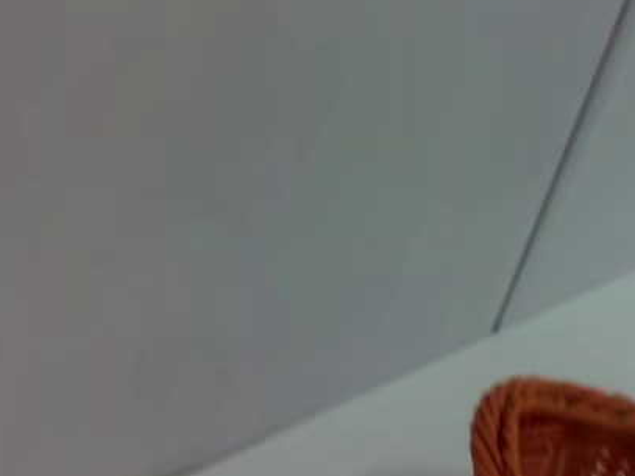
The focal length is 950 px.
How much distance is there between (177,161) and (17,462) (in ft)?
0.386

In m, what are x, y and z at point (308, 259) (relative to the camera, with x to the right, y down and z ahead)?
(-0.004, 0.008, 0.361)

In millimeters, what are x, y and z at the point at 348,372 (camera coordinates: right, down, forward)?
(14, 61, 431)

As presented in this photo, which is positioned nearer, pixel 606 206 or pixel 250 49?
pixel 250 49

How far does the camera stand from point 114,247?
11.57 inches

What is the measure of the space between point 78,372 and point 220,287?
0.055 m

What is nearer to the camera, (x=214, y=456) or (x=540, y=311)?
(x=214, y=456)

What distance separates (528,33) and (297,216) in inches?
4.72

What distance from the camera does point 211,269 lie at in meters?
0.328

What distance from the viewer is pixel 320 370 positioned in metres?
0.414

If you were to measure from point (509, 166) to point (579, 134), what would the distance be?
1.90 inches

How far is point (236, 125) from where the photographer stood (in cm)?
29.7

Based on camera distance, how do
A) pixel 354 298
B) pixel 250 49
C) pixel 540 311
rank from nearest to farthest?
pixel 250 49 → pixel 354 298 → pixel 540 311

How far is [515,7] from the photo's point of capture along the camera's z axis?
0.356m

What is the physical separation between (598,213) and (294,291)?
214 mm

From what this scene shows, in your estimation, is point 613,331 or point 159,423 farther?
point 613,331

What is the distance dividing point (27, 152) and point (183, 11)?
0.057 metres

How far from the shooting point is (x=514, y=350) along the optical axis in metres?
0.510

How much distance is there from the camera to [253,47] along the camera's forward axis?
0.284 metres

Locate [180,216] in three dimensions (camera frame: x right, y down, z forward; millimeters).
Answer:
(-43, -7, 303)

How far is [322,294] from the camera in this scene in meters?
0.380

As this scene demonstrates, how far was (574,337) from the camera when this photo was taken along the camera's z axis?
1.747ft

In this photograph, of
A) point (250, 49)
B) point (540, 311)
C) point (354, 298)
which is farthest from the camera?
point (540, 311)
